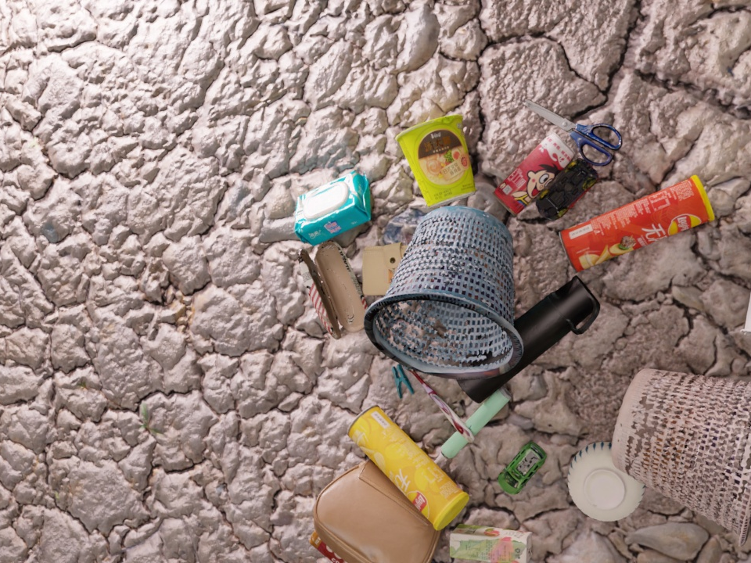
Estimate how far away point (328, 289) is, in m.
1.150
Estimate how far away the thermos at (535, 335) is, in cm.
109.2
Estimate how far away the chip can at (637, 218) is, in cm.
105.8
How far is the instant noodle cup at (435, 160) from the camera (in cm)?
112.4
